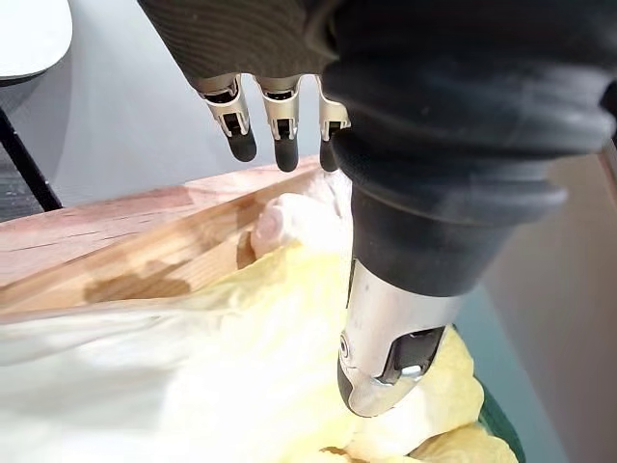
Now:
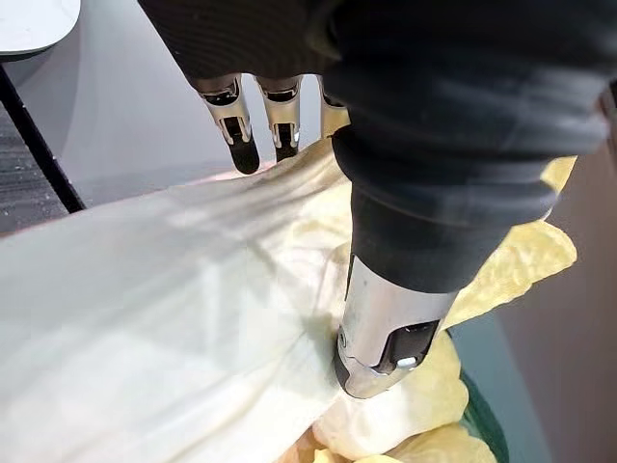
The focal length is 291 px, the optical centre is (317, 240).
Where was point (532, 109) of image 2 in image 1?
on the gripper
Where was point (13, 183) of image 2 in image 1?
[5, 209]
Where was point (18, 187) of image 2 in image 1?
[11, 213]
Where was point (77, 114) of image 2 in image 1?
[71, 138]
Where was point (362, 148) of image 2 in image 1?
on the gripper
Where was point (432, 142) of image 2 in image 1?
on the gripper
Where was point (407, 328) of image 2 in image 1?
on the gripper
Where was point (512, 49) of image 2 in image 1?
on the gripper
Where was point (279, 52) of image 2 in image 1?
on the gripper
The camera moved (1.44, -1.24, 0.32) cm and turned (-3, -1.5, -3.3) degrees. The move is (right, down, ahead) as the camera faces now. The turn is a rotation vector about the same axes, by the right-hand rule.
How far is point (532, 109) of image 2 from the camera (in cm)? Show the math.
In image 1: it moves with the camera, so can't triangulate
Depth ≈ 4.7 cm
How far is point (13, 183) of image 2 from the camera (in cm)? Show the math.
In image 1: (5, 209)
Lens distortion: small
Corrected for the turn = (5, 209) rotated by (3, 1.5, 3.3) degrees = (21, 177)
Shift in x = 21 − 13 = 8 px, too small to triangulate
Depth ≈ 59.6 cm
